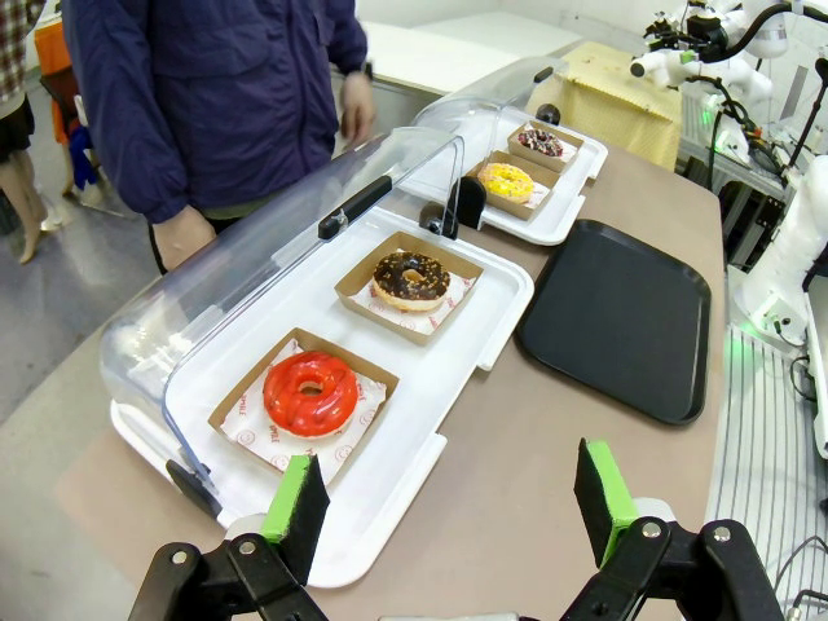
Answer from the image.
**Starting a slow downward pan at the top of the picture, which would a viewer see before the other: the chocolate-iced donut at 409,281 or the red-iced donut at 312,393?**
the chocolate-iced donut

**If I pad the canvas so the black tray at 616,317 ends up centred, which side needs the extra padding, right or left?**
right

